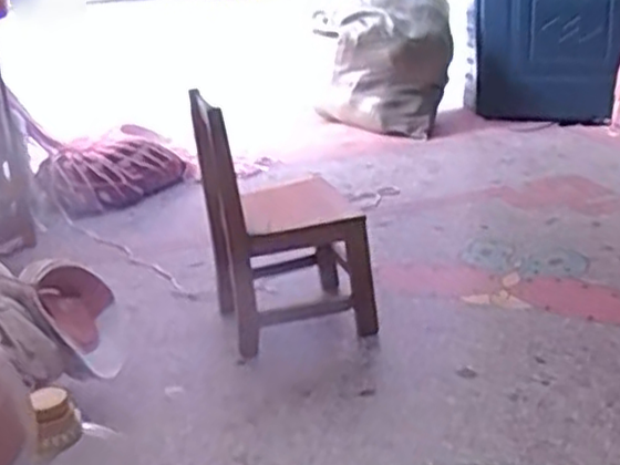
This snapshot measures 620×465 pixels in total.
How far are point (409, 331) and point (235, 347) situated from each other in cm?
35.6

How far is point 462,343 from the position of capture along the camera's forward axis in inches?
60.11

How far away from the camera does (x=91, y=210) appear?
240.4cm

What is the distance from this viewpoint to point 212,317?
5.655 feet

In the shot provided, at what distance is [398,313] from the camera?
1.67 meters

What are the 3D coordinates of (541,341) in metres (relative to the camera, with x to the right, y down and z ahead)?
(0.438, 0.206, 1.480)

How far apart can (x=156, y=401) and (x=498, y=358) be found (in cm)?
63.4

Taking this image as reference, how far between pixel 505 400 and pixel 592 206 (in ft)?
3.45

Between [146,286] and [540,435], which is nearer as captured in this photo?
[540,435]

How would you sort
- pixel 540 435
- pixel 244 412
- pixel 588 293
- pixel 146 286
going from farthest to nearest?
pixel 146 286 → pixel 588 293 → pixel 244 412 → pixel 540 435

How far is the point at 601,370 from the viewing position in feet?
4.62

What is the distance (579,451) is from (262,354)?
618 mm

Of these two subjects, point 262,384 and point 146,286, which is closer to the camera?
point 262,384

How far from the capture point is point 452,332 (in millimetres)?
1582

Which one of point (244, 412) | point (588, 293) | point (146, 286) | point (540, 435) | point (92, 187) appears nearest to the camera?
point (540, 435)

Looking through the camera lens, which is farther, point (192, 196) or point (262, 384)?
point (192, 196)

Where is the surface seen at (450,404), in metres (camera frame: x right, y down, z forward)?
(0.241, 0.297, 1.355)

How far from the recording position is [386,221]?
2116mm

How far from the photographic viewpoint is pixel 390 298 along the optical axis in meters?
1.71

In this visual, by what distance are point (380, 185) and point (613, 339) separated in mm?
1104

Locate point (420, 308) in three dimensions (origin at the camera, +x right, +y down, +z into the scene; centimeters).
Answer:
(23.6, 16.2, 168.6)

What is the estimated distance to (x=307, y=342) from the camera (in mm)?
1568

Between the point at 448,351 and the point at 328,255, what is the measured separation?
36.6cm
